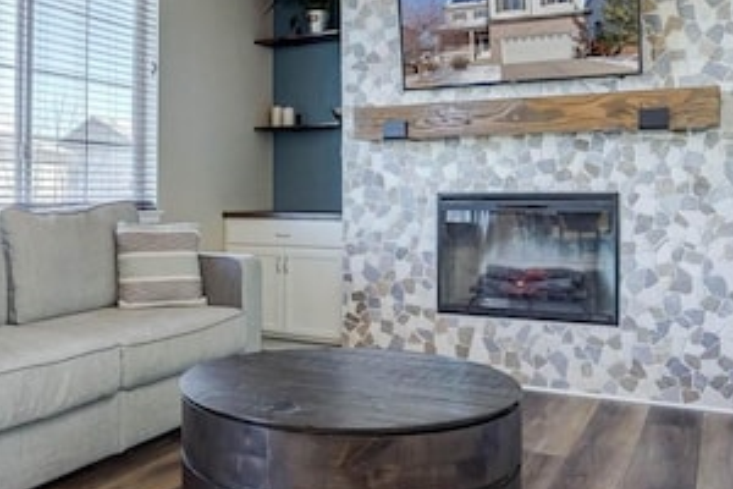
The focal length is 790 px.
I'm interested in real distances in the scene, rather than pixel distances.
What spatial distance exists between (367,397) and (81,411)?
1.13 m

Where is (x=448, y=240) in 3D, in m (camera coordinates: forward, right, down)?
(4.51, 0.44, -0.03)

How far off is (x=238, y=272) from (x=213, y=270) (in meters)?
0.14

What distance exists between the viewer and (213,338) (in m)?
3.37

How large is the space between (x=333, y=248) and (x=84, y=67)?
71.7 inches

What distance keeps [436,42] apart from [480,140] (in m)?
0.59

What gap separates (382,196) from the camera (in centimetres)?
462

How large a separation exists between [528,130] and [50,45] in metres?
2.48

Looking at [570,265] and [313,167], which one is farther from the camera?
[313,167]

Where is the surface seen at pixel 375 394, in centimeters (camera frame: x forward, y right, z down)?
(221, 1, 41)

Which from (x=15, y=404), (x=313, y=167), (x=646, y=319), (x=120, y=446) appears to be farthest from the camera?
(x=313, y=167)

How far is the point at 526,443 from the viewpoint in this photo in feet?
11.0

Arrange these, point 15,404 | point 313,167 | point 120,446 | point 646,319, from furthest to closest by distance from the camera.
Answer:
1. point 313,167
2. point 646,319
3. point 120,446
4. point 15,404

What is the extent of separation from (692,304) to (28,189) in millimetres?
3240

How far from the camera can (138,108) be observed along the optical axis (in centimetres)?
435

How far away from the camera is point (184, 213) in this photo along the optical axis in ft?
15.5

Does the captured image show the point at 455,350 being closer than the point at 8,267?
No

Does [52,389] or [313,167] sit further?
[313,167]

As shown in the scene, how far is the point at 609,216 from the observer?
4.18 metres

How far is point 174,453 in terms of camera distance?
121 inches

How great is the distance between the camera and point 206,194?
492 centimetres

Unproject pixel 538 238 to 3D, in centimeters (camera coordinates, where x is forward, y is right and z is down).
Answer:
(439, 90, -4)

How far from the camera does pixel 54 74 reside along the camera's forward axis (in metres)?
3.75
